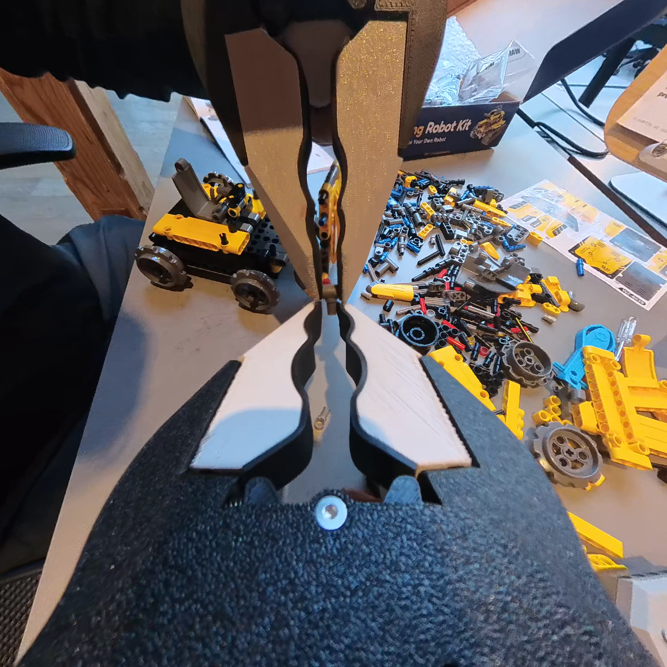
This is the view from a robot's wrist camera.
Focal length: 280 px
I'm trying to tell which is farther from the camera, the point at column 581, row 89 or the point at column 21, row 204. Reply in plain English. The point at column 581, row 89 is deeper.
Which one is more distant from the lens: the point at column 375, row 294 or the point at column 600, row 135? Reply in plain English. My answer is the point at column 600, row 135.
What's the camera's distance to the point at column 512, row 26? Reply in plain English. 18.0 inches from the camera.
The point at column 612, row 413 from the point at column 14, row 264, distance? Reply in plain English. Approximately 18.6 inches.
